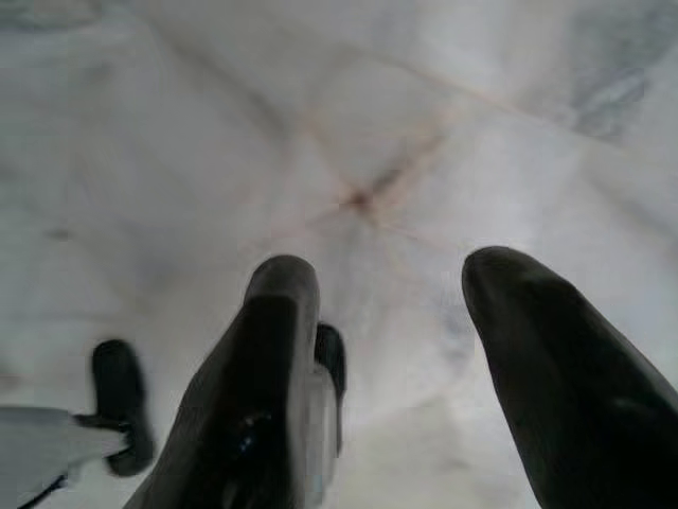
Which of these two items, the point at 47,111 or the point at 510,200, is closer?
the point at 510,200

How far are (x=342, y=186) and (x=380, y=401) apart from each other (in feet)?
1.040

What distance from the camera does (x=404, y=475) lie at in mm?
607

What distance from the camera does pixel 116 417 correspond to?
0.572 m

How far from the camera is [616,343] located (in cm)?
6.4

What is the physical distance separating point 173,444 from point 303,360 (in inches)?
0.86

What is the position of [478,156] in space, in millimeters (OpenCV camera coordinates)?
(207, -138, 628)

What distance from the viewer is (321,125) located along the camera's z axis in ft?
2.083

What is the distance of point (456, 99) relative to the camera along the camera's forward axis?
632mm

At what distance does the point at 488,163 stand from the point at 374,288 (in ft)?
0.824

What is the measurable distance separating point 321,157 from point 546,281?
0.574 metres

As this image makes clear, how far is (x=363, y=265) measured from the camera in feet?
2.032

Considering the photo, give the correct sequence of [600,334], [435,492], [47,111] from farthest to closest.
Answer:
[47,111], [435,492], [600,334]

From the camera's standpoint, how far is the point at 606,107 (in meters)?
0.638

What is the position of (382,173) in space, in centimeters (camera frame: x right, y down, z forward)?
(6.5, -11.2, 62.5)

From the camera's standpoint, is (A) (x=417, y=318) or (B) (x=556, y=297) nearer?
(B) (x=556, y=297)

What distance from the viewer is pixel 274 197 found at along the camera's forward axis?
2.073ft

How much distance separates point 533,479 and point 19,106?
111.9cm

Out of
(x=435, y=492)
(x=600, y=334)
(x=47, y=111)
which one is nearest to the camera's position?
(x=600, y=334)

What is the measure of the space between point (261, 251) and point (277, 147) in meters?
0.159

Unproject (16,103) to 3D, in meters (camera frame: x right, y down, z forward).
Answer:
(-0.673, -0.305, 0.881)

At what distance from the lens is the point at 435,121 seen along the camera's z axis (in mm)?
630

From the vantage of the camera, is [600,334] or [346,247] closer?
[600,334]
